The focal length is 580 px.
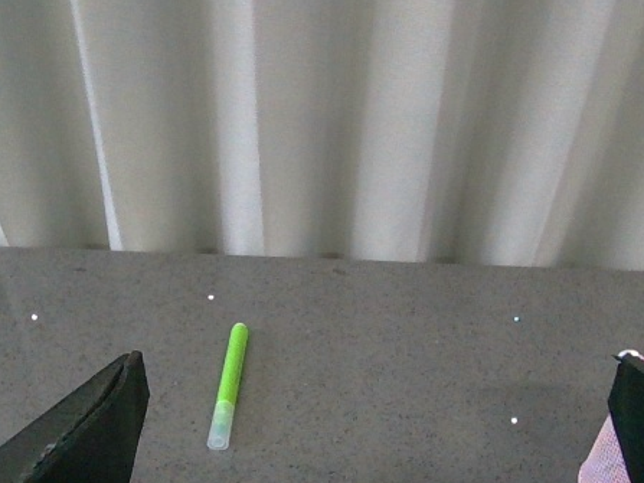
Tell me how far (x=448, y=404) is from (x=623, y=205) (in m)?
0.350

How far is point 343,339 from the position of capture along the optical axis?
536 millimetres

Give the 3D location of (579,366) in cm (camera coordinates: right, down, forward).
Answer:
(23.5, 11.4, 52.0)

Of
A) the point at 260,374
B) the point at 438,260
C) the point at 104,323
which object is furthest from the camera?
the point at 438,260

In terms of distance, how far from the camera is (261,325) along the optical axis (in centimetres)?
54.7

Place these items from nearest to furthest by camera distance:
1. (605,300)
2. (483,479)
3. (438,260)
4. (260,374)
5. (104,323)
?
(483,479) < (260,374) < (104,323) < (605,300) < (438,260)

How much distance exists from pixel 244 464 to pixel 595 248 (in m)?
0.505

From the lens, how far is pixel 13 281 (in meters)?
0.589

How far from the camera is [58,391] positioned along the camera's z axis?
46.4cm

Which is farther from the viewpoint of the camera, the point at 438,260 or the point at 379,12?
the point at 438,260

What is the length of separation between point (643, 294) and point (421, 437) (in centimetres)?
34.2

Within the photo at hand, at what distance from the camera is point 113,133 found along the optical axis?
0.570 meters

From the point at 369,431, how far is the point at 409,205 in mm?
264

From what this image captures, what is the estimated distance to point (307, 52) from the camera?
546mm

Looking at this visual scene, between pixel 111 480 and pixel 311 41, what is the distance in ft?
1.665

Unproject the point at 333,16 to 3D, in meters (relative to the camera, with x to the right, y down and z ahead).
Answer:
(0.011, -0.208, 0.537)

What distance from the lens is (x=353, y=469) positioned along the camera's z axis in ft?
1.352

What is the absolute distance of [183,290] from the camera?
59.1 cm

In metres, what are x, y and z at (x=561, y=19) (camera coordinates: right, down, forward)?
(0.218, -0.202, 0.527)

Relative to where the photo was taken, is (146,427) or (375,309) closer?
(146,427)

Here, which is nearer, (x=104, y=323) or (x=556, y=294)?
(x=104, y=323)

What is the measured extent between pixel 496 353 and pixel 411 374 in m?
0.089

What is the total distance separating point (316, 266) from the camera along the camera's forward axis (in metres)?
0.644
